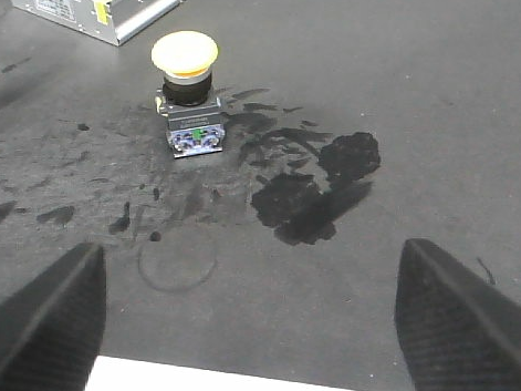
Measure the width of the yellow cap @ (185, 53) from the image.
The yellow cap @ (185, 53): about 38 mm.
